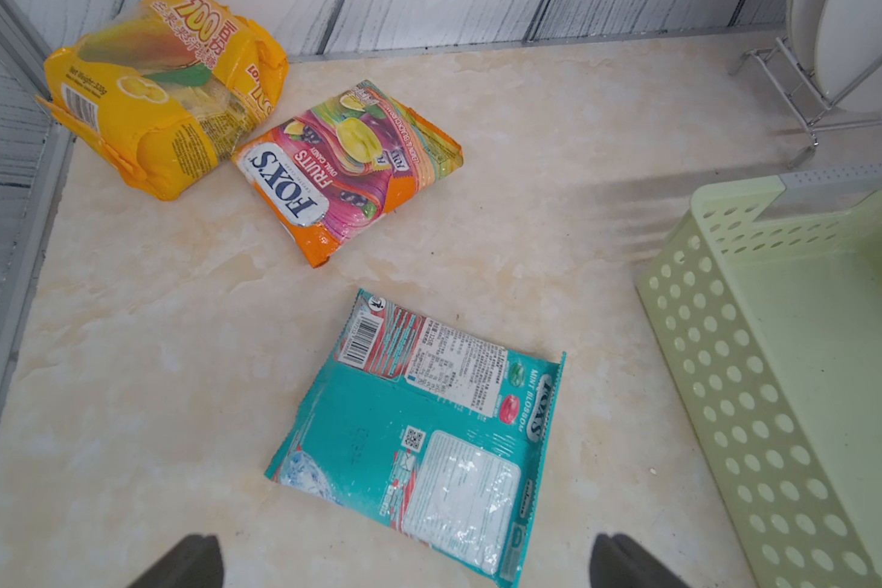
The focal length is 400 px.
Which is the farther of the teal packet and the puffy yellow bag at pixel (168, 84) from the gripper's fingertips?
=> the puffy yellow bag
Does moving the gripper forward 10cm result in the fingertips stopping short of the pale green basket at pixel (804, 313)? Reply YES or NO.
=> YES
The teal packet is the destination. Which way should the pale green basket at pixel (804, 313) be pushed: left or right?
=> left
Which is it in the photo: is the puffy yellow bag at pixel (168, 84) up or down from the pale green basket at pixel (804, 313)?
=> up
